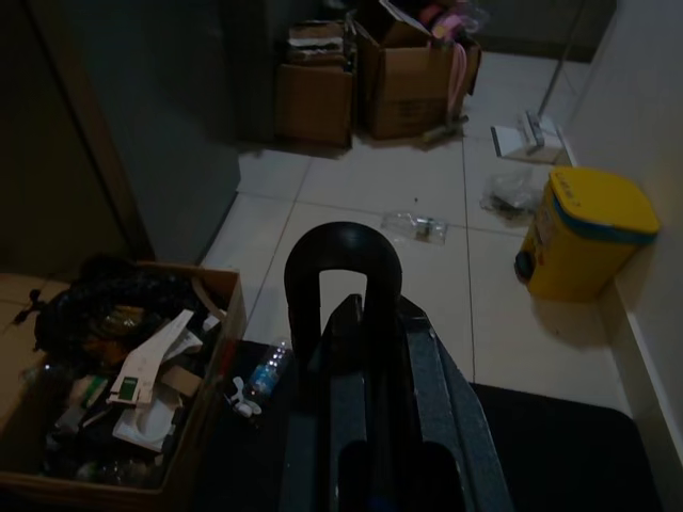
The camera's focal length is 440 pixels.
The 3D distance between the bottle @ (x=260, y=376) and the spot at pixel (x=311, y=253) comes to 81 centimeters.
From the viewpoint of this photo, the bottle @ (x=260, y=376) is 84 centimeters away.
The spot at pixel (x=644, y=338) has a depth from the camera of 89 centimeters.
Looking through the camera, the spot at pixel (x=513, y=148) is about 150 centimeters away.
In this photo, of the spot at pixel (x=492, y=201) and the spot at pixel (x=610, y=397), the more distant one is the spot at pixel (x=492, y=201).
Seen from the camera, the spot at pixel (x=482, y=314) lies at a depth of 102 centimeters.
